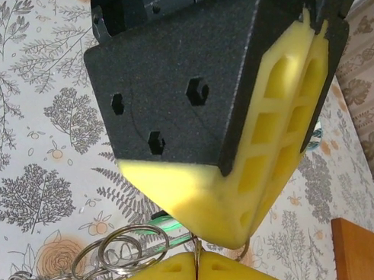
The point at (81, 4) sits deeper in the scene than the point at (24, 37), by 6.4 centimetres.
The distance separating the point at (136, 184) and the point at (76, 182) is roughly 21.9 centimetres.
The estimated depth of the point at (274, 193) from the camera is 9.1 centimetres.
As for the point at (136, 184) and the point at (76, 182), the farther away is the point at (76, 182).
